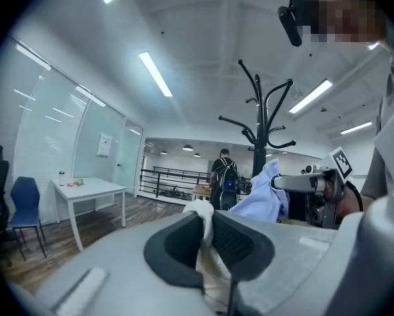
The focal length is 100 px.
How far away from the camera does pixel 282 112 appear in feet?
8.26

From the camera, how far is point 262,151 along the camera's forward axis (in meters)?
0.35

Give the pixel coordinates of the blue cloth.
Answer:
(264, 193)

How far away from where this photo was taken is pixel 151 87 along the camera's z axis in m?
2.35

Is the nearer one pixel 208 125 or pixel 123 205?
pixel 123 205

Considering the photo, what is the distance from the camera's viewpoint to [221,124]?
3024mm

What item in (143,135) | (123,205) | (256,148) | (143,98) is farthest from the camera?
(143,135)

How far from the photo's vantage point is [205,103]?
3.09 m

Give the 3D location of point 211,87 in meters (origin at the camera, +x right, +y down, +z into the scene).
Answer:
(0.393, -2.022, 2.571)

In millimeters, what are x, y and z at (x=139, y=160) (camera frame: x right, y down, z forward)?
(-1888, 72, 3096)

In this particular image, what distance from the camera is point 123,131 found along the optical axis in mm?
2326

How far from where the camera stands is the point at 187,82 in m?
2.50

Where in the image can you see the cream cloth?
(206, 219)

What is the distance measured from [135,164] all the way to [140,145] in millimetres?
618

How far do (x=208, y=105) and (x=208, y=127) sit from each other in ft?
2.53

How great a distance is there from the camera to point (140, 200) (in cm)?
277.2

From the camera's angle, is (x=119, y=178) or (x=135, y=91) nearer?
(x=135, y=91)

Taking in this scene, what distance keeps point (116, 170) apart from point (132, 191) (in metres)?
0.94

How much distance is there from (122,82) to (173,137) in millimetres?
2067
